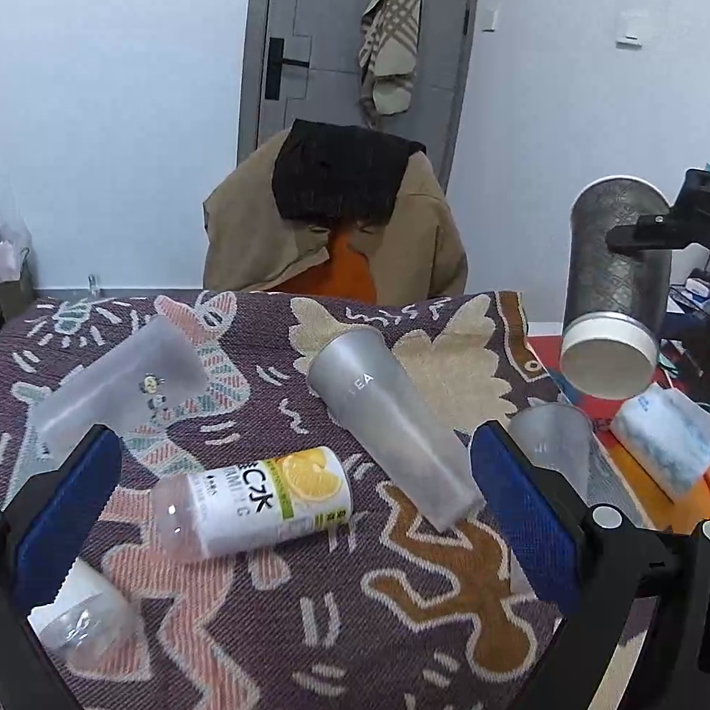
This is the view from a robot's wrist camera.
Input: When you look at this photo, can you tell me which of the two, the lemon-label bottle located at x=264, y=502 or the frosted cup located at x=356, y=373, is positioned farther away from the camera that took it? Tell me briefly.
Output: The frosted cup, I'd say.
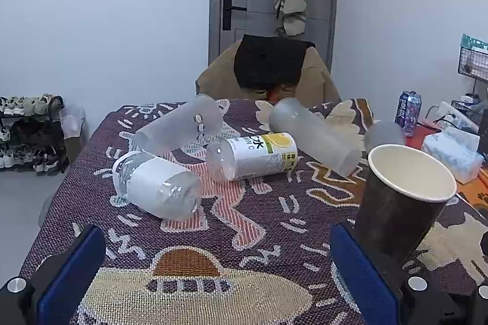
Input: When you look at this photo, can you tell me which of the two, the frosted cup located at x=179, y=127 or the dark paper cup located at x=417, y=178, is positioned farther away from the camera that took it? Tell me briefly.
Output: The frosted cup, I'd say.
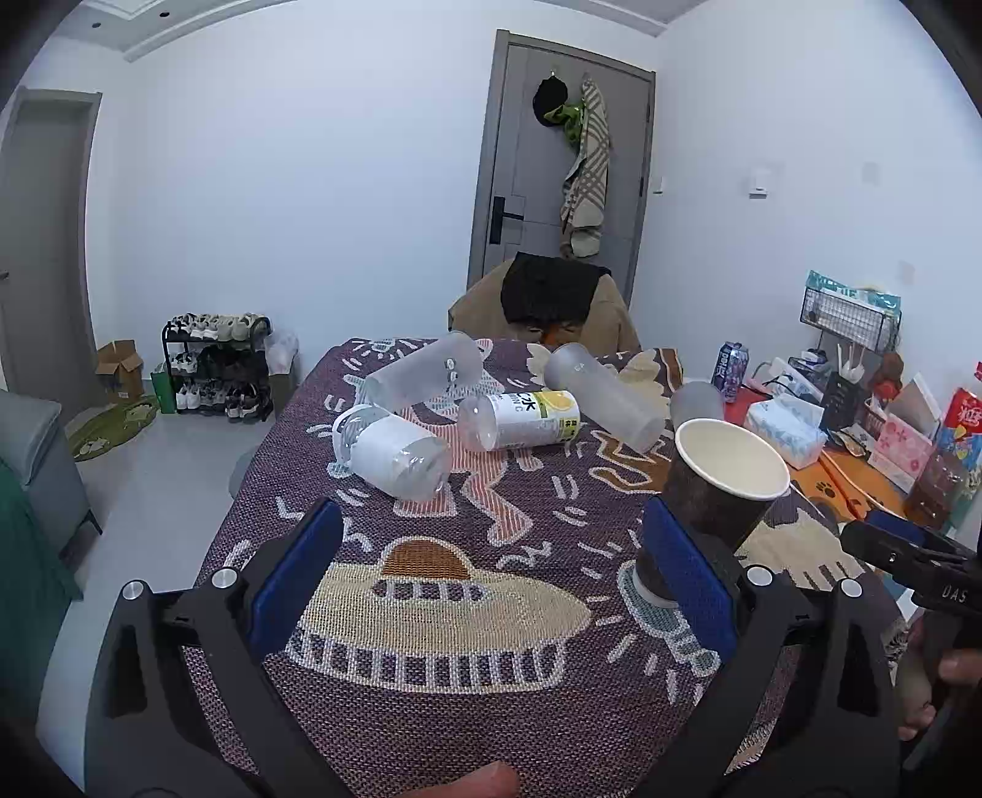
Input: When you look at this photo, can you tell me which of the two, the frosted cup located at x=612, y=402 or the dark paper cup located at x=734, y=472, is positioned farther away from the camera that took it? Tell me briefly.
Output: The frosted cup, I'd say.
